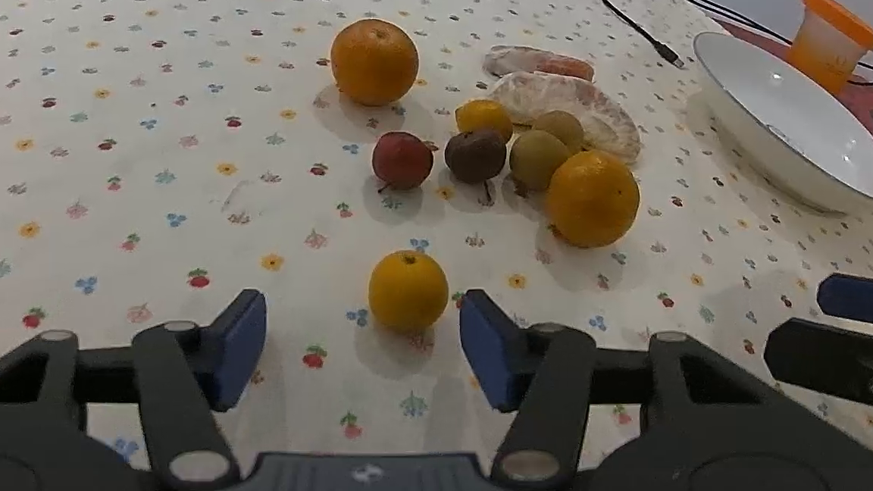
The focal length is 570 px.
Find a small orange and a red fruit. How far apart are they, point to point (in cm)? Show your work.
Small orange: at (408, 289), depth ≈ 16.8 cm
Red fruit: at (402, 159), depth ≈ 21.9 cm
Offset across the image ≈ 4.0 cm
Depth offset = 21.9 - 16.8 = 5.1 cm
Straight-line distance = √(offset across the image² + depth offset²) = √(4.0² + 5.1²) = 6.5 cm
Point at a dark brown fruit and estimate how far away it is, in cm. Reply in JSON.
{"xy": [474, 156], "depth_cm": 23.3}
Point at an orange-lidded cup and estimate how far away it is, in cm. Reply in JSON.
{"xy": [831, 41], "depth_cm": 42.6}
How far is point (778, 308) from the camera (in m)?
0.213
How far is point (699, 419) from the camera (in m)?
0.062
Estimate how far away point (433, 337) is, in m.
0.178
